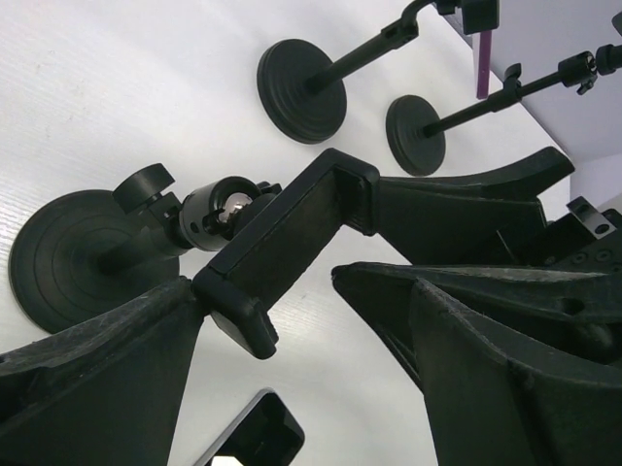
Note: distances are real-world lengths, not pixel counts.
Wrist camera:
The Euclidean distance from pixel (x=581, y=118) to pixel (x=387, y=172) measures 55.3 cm.
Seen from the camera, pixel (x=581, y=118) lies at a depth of 82.9 cm.
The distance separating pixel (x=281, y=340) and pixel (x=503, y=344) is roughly 33.7 cm.
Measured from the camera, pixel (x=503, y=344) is 8.4 cm away.
